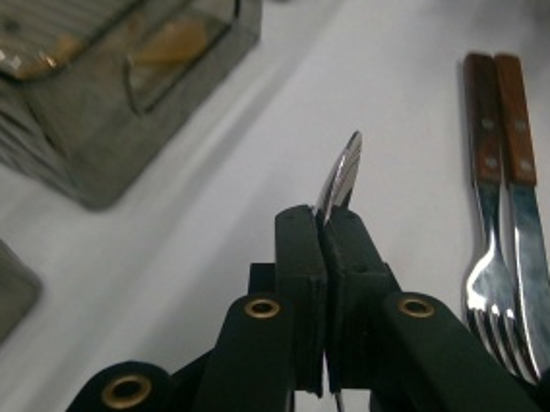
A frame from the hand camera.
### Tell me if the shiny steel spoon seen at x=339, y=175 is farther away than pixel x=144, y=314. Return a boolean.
false

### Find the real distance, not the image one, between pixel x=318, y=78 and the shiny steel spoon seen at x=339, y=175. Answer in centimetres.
approx. 14.5 cm

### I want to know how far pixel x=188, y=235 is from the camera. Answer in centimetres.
approx. 18.7 cm

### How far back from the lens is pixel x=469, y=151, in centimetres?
approx. 22.7 cm

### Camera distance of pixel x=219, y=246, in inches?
approx. 7.3 in

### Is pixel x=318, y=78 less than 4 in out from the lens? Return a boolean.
false

